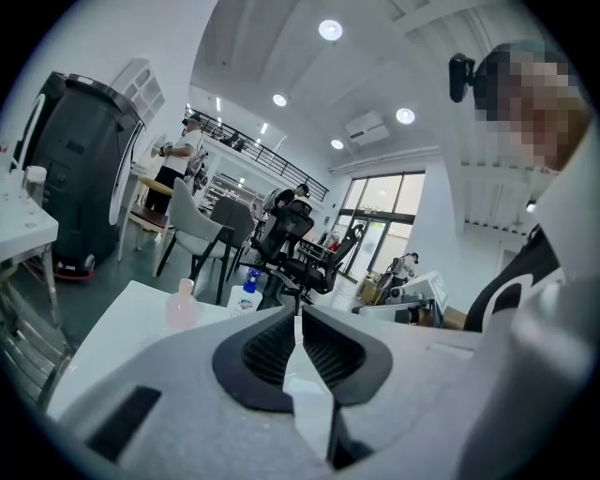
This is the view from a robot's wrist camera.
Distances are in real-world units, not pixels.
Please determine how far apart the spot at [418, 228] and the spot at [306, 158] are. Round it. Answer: 19 feet
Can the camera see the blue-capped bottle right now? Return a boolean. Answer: True
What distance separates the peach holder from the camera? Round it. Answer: I don't see the peach holder anywhere in the frame.
